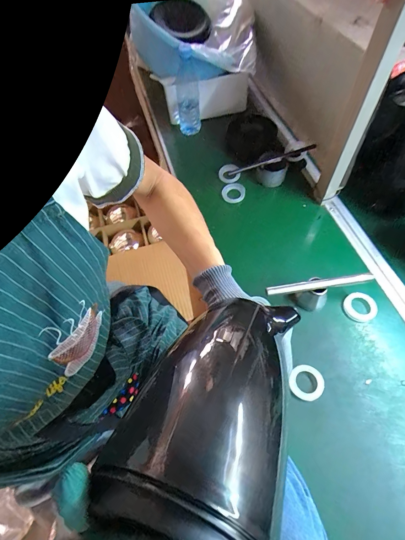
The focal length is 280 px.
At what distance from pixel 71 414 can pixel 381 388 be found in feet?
1.644

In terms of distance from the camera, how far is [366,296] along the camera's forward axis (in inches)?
21.95

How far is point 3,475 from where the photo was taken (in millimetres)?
372

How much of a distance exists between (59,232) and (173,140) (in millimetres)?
752

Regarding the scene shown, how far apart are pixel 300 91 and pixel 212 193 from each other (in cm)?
34.9

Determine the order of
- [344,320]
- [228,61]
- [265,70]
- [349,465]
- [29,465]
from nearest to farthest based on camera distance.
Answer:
1. [29,465]
2. [349,465]
3. [344,320]
4. [228,61]
5. [265,70]

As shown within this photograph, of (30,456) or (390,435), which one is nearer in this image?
(30,456)

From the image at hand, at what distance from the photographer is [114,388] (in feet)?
1.270

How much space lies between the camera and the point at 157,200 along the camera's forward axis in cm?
39.5

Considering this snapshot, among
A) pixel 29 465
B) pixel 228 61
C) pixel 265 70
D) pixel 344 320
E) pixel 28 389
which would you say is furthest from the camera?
pixel 265 70

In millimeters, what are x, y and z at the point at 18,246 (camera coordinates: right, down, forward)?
(-145, -19, 221)

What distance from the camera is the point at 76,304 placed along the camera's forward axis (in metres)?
0.298

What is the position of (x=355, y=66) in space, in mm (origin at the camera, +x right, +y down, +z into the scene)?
(251, -334, 460)

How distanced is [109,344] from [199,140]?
696mm

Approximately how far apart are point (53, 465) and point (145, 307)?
0.824 feet

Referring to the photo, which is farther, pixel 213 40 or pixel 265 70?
pixel 265 70

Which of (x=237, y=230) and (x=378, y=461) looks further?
(x=237, y=230)

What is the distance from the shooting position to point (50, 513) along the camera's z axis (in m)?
0.377

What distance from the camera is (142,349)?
0.436 m

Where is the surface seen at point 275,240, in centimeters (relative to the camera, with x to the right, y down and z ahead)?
(18.0, -7.3, 69.3)

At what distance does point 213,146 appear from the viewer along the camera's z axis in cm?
84.5

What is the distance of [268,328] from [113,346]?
0.799 ft

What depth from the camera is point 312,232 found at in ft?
2.144
